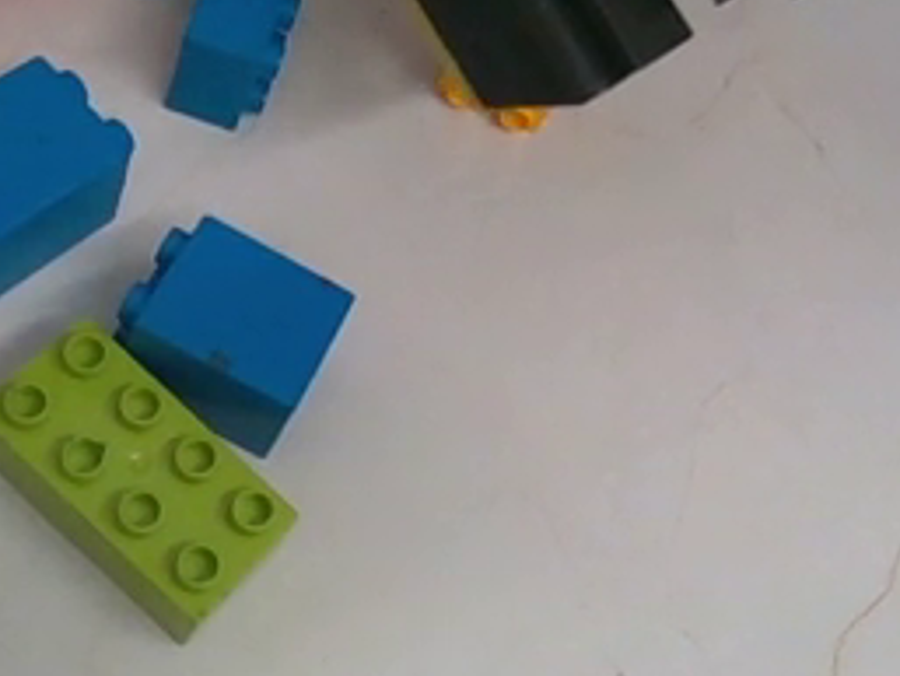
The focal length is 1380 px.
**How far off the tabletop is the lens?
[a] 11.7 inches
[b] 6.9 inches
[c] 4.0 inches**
a

